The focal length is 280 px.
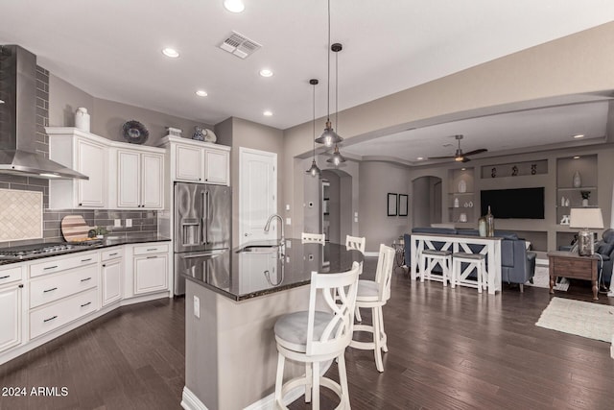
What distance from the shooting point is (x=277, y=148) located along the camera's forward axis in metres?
5.67

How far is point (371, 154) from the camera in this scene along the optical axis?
8188 millimetres

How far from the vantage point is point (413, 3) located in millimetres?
2242

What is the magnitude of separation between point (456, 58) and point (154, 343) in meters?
4.31

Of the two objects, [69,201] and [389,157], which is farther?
[389,157]

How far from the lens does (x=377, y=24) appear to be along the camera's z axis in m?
2.50

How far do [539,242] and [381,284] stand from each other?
7.48 metres

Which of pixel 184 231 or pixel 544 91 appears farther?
pixel 184 231

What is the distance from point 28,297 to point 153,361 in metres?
1.39

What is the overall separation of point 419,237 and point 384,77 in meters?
3.28

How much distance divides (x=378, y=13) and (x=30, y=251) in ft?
13.3

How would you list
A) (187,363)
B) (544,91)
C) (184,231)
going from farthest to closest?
(184,231) > (544,91) > (187,363)

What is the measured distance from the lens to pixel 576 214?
445 centimetres

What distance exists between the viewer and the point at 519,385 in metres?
2.17

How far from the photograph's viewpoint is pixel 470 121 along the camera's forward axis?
5.16 metres

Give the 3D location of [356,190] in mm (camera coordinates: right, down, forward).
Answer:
(1509, -440, 8633)

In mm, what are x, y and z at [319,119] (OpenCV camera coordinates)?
(232, -1529, 5062)

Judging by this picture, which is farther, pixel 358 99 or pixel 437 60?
pixel 358 99

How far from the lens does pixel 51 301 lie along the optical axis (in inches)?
114

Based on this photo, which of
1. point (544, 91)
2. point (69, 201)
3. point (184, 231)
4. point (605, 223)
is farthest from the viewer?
point (605, 223)

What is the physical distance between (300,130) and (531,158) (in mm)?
6290

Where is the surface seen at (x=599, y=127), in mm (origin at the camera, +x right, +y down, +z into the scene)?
(5624, -1496, 5441)

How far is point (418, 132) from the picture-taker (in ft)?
19.5
